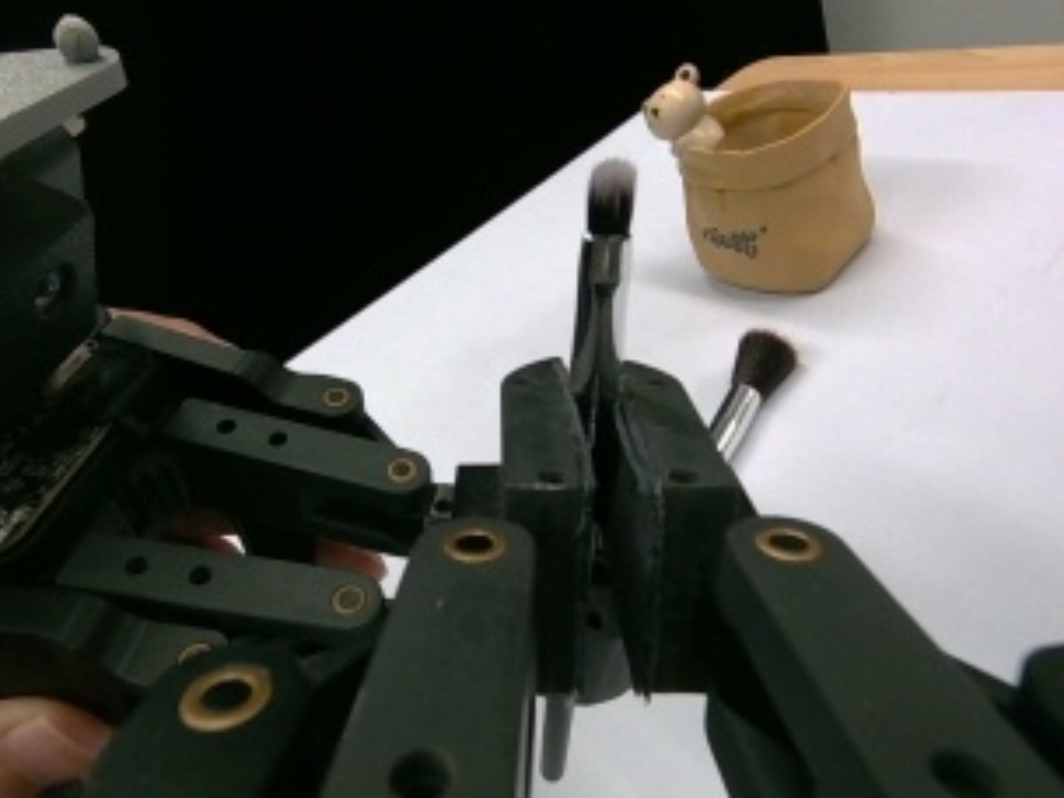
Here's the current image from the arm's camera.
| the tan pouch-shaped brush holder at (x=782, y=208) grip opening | 7.6 centimeters. |
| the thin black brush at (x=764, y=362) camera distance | 30.7 centimeters. |
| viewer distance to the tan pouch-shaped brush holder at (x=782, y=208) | 32.4 centimeters. |
